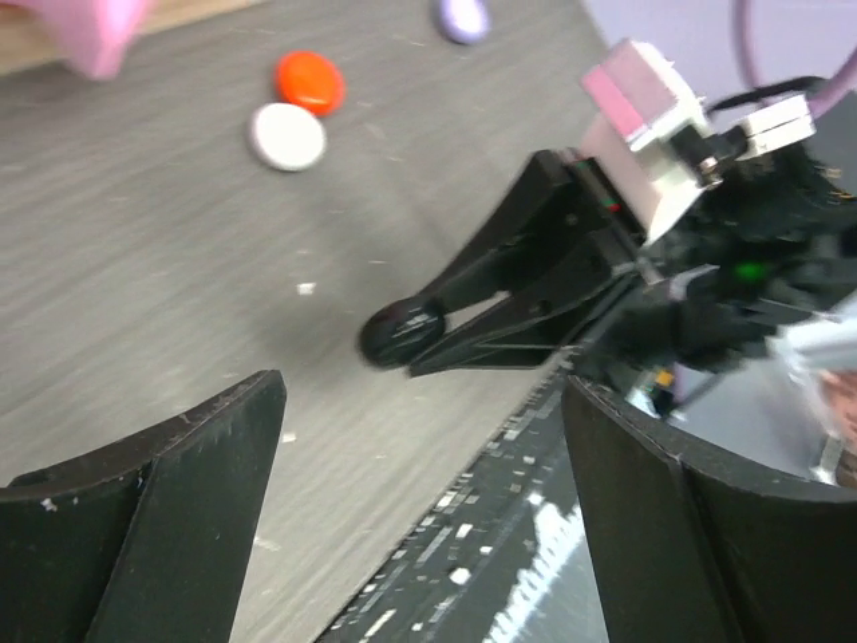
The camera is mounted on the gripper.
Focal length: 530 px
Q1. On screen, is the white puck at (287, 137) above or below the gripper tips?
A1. The white puck at (287, 137) appears above the gripper tips in the image.

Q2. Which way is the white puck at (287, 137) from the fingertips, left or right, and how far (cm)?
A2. 10.2 cm left or so.

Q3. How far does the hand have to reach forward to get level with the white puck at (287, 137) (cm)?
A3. 26.3 cm more.

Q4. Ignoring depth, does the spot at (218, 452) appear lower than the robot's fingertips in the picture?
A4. Yes.

